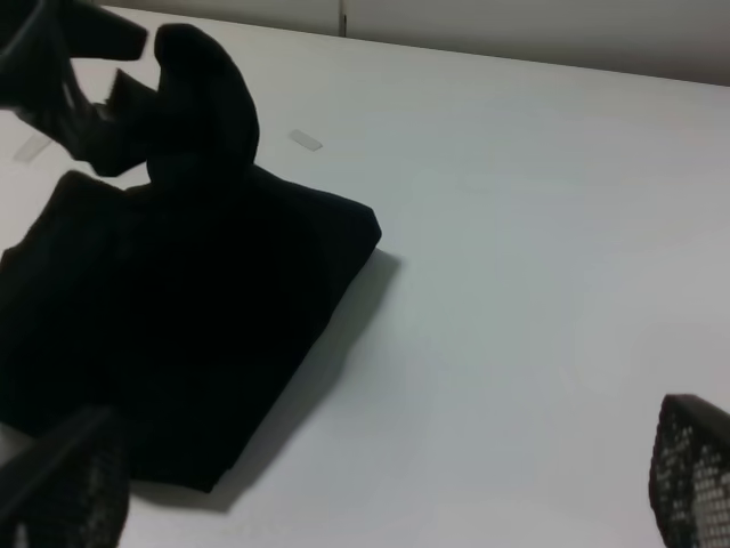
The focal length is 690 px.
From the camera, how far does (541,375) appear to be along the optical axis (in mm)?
399

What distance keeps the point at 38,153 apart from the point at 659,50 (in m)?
0.539

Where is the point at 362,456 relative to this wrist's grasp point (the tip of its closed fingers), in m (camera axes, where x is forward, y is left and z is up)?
(0.236, 0.005, -0.063)

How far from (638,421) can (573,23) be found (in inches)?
15.83

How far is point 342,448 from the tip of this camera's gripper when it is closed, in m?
0.246

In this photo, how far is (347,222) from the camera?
17.47 inches

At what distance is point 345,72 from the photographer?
2.019 ft

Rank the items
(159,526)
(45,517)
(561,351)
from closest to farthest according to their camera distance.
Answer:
(45,517), (159,526), (561,351)

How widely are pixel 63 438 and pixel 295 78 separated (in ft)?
1.768

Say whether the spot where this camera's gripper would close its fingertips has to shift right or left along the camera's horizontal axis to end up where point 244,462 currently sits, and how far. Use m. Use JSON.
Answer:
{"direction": "left", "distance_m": 0.064}

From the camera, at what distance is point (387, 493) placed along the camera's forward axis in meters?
0.343

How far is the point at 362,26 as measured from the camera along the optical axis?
2.184 feet

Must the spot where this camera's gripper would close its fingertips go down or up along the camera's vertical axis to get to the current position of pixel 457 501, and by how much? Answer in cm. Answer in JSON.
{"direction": "down", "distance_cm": 8.1}

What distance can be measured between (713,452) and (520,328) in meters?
0.321

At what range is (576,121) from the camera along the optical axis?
58.0cm

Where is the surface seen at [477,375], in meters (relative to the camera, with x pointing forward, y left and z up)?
(0.396, -0.062, -0.057)

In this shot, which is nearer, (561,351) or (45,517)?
(45,517)

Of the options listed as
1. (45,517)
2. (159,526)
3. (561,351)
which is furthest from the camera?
(561,351)

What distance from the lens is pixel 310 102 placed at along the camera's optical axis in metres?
0.581

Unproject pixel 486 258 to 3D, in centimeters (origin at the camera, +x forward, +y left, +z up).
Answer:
(46.4, -7.9, 1.1)

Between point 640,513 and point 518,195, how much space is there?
0.801ft

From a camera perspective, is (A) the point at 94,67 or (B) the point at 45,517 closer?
(B) the point at 45,517

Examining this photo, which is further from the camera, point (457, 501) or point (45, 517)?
point (457, 501)

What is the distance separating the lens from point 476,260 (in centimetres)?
46.1

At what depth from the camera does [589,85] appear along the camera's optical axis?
0.618 meters

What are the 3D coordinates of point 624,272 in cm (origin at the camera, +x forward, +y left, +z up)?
(46.2, -17.0, 0.2)

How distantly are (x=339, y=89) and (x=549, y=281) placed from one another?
260mm
